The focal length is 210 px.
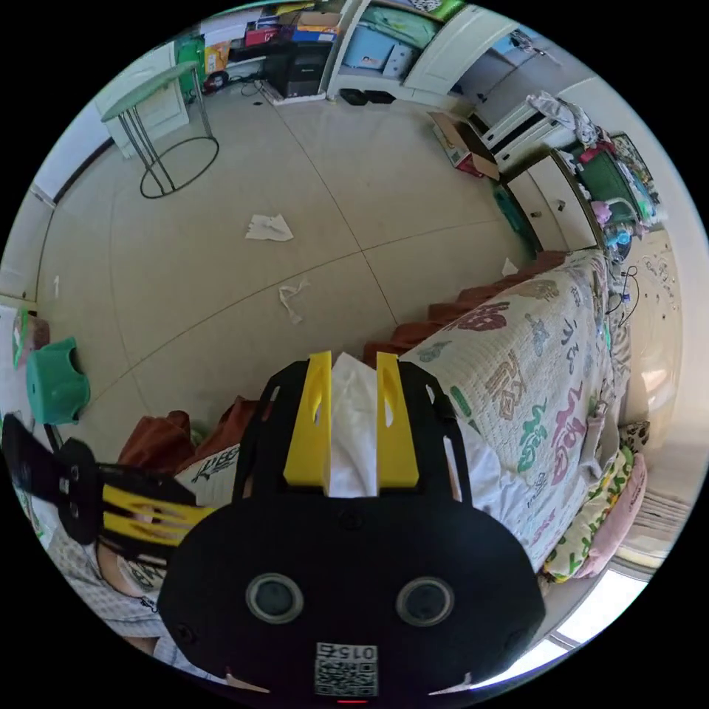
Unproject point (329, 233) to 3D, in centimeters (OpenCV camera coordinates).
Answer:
(-8.5, -41.3, 60.7)

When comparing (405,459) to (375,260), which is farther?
(375,260)

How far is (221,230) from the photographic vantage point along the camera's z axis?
1.679 ft

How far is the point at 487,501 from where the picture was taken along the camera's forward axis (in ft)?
0.681

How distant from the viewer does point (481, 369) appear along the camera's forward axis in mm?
217

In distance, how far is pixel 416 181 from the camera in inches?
27.33

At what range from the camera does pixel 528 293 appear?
0.303m

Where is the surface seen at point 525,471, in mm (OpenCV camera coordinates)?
(272, 179, 233)

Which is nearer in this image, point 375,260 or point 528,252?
point 375,260

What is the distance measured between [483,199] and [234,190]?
1209 mm

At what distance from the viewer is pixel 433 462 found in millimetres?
62

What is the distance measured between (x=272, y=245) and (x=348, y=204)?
1.020 ft

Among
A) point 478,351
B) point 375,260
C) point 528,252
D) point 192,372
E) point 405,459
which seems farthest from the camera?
point 528,252

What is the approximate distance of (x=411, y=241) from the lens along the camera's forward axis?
686 mm

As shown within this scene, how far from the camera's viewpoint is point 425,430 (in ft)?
0.236

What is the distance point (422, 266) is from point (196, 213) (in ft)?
2.750

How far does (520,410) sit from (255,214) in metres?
0.837

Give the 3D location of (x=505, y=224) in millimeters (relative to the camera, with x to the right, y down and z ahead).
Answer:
(871, -773, 858)

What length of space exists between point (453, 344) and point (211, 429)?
2.222ft

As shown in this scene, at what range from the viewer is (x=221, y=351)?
1.759 ft

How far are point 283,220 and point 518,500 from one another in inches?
36.12

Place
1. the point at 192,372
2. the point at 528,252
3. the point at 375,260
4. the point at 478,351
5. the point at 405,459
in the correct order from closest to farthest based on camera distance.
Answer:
the point at 405,459
the point at 478,351
the point at 192,372
the point at 375,260
the point at 528,252

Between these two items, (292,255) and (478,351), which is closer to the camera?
(478,351)
